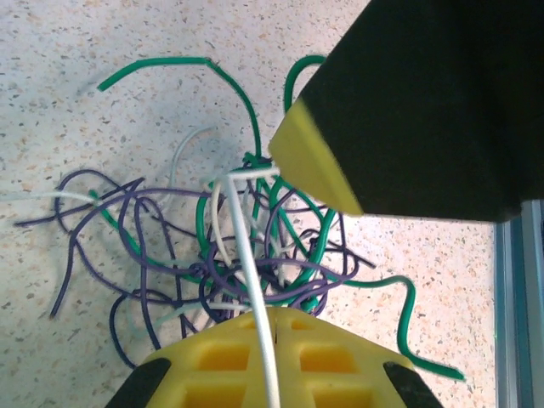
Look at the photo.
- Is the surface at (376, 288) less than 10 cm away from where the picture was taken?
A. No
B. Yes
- A
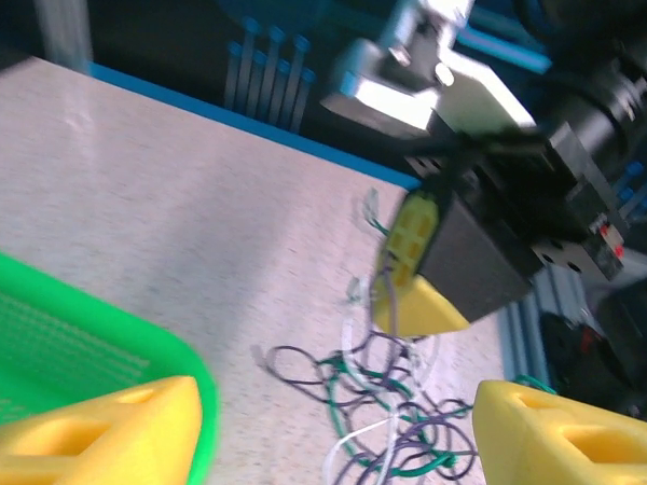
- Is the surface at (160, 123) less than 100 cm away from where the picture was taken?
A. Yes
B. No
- A
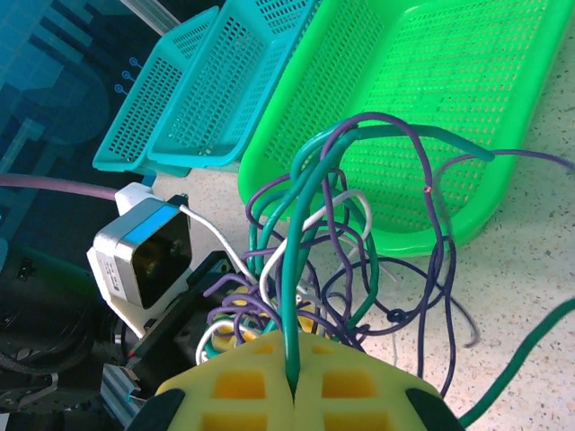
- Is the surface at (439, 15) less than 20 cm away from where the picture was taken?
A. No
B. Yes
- A
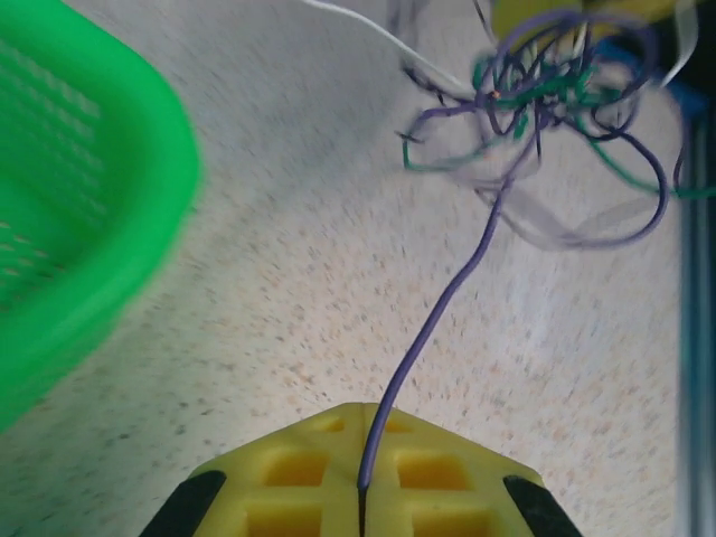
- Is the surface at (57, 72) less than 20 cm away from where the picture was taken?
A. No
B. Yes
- B
